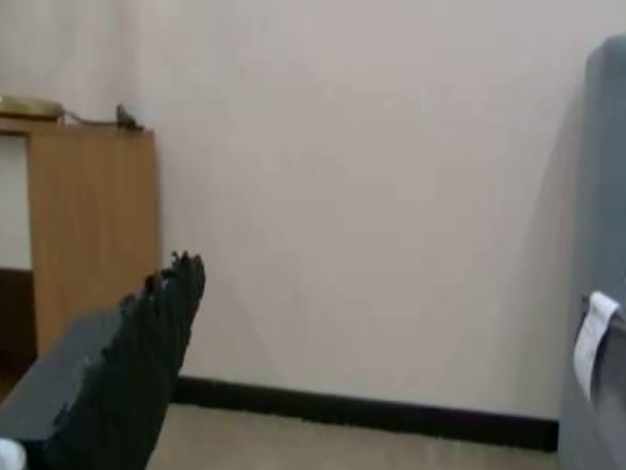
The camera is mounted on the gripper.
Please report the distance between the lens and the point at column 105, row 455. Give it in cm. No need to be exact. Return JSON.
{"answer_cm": 9}
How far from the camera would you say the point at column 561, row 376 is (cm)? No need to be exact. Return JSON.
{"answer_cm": 92}
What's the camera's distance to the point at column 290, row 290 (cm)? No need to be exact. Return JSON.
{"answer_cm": 105}
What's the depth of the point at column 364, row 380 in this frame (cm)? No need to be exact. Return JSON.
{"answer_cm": 102}
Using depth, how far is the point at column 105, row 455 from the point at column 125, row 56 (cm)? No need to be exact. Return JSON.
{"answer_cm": 112}
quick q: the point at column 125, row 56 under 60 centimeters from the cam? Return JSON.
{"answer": false}
